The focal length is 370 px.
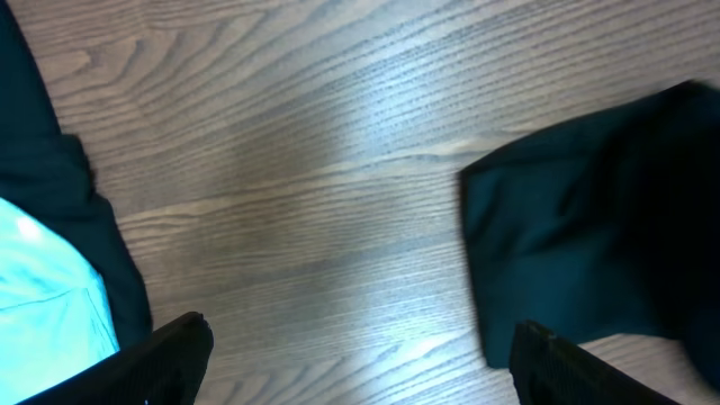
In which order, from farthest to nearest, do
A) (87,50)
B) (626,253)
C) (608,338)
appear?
(608,338) → (626,253) → (87,50)

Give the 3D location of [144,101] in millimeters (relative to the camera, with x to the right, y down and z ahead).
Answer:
(-161, -75, 269)

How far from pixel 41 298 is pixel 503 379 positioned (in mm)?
388

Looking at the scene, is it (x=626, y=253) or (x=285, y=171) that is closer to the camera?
(x=285, y=171)

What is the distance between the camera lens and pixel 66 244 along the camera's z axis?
0.269 metres

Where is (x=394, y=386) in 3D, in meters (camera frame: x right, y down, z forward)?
(0.030, 0.165, 0.327)

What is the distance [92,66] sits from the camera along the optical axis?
0.861 ft

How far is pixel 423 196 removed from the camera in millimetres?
295

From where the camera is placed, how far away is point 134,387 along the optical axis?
0.066 meters

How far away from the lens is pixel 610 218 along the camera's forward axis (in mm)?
303

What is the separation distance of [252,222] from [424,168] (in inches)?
5.64

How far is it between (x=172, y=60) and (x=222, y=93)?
0.042m

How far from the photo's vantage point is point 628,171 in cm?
29.4

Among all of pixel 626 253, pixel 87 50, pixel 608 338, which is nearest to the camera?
pixel 87 50

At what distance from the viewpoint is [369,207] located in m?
0.294

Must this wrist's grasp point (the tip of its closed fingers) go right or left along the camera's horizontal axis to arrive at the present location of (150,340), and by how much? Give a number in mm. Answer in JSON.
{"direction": "left", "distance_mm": 42}

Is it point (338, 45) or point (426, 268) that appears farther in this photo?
point (426, 268)

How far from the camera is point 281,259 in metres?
0.298

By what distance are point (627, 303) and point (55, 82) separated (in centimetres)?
48.7

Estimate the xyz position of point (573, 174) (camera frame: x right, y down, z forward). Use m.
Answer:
(0.173, -0.023, 0.297)

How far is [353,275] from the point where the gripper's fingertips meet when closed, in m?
0.211

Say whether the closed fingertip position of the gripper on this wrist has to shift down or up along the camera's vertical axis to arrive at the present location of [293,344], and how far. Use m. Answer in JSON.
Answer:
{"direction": "down", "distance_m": 0.088}

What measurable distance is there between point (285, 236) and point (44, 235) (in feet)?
0.566

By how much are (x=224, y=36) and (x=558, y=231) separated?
11.95 inches

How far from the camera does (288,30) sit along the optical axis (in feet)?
0.872

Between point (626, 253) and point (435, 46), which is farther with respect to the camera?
point (626, 253)

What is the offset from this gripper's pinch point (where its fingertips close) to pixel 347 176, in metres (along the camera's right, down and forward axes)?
(-0.010, -0.055, 0.193)
